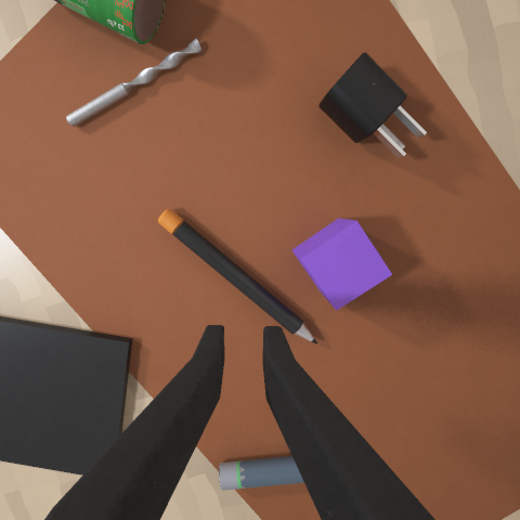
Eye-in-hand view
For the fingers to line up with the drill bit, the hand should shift 2.4 in left.
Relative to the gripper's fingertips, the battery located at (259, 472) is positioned 0.4 in right, 4.3 in down and 1.9 in forward.
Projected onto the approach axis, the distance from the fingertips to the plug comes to 2.0 in.
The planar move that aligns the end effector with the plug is 2.2 in right and 3.6 in up.
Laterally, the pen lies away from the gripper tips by 0.2 in left.
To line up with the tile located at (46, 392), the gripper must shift left.
